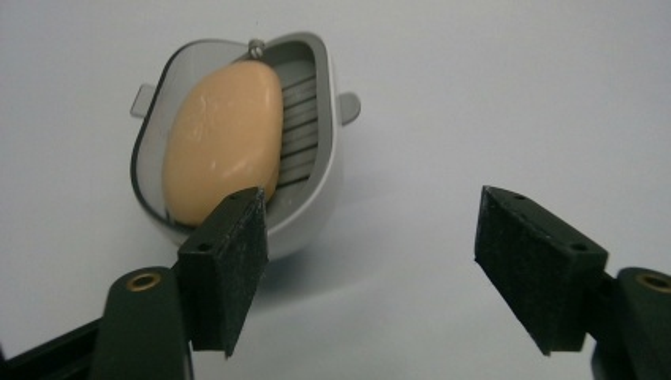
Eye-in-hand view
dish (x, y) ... 320,170
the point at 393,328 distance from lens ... 15 centimeters
